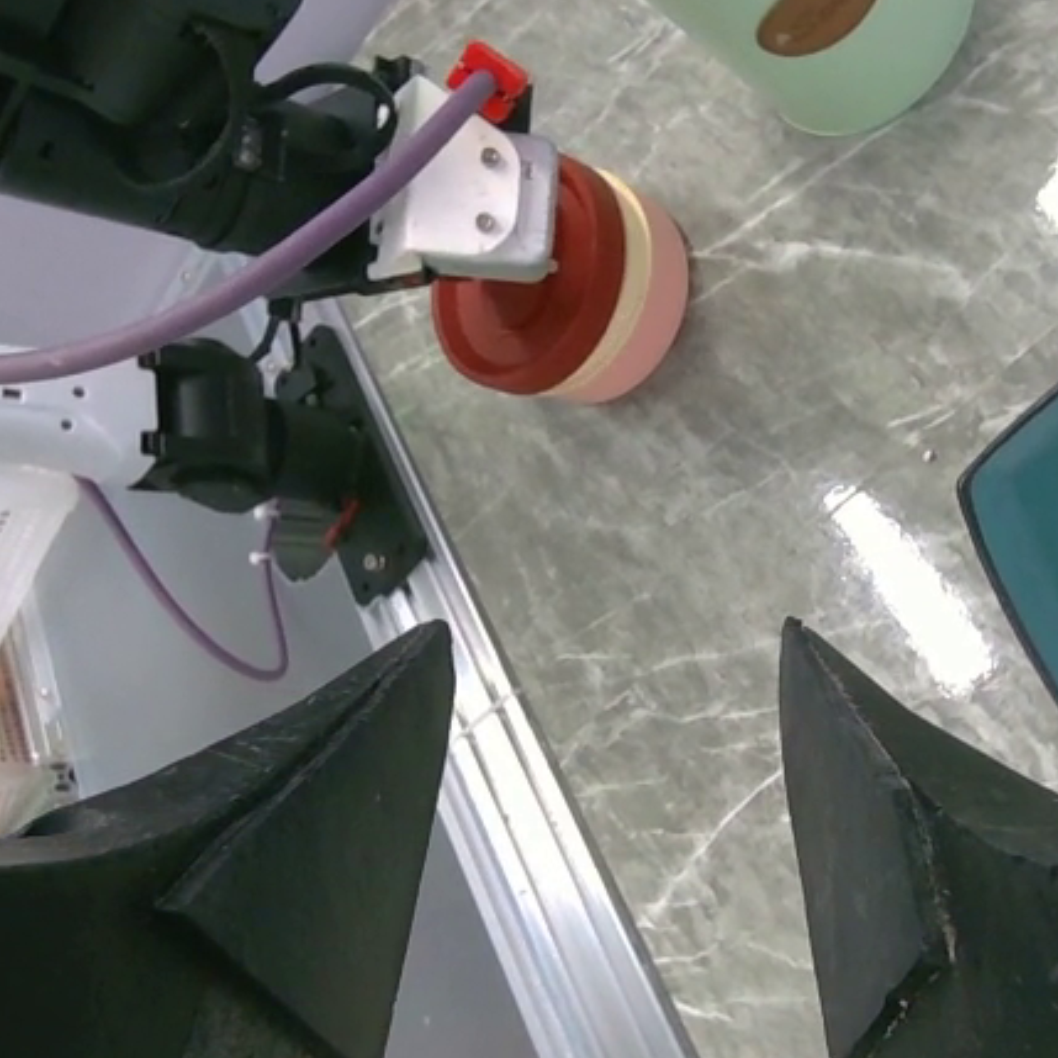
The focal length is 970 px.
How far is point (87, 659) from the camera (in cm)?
86.7
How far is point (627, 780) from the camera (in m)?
0.492
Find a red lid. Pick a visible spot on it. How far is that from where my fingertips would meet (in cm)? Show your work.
Where the fingertips would meet: pixel (609, 648), depth ≈ 14.9 cm
Red lid: pixel (514, 336), depth ≈ 45.3 cm
Forward = object depth - fingertip depth = 45.3 - 14.9 = 30.4 cm
Right of the fingertips ≈ -5.5 cm
Down from the fingertips ≈ -10.7 cm
Straight-line distance = √(forward² + right² + down²) = √(30.4² + (-5.5)² + (-10.7)²) = 32.7 cm
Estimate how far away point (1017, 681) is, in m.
0.381
